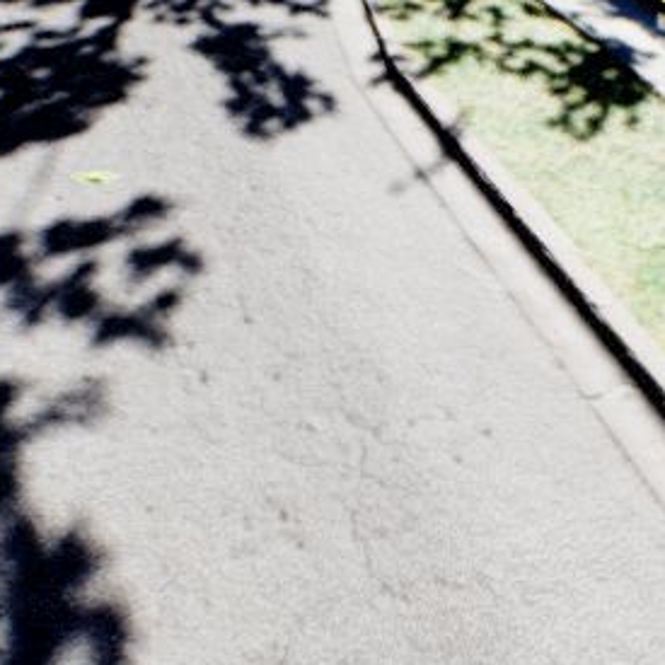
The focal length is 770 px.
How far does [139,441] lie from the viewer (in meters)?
3.69

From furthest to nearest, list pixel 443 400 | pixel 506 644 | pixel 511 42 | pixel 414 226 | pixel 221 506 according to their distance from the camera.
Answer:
pixel 511 42
pixel 414 226
pixel 443 400
pixel 221 506
pixel 506 644

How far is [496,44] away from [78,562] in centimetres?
531

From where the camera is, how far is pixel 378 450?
12.2 feet

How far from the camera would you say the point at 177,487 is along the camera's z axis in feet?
11.6

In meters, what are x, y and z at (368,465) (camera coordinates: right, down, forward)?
(0.19, 0.59, 3.65)

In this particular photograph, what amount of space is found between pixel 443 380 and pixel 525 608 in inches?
46.8

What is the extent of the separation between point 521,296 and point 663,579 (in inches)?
68.8

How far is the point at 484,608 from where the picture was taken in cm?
322

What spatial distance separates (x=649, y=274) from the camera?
4.50m

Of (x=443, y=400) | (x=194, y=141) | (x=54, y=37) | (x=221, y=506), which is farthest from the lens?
(x=54, y=37)

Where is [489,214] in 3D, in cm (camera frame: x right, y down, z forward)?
(106, -80, 501)

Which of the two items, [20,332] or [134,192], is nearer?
[20,332]

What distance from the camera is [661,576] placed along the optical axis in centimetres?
333

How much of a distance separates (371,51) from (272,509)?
437cm

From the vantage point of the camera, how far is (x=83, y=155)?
203 inches

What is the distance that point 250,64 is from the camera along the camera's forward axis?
6.15 meters

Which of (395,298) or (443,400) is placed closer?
(443,400)

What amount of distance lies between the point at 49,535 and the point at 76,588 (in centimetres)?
26

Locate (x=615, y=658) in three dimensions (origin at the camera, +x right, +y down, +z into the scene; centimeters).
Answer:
(112, 126, 310)

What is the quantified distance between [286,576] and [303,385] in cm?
97

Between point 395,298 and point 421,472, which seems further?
point 395,298

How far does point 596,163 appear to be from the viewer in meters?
5.31
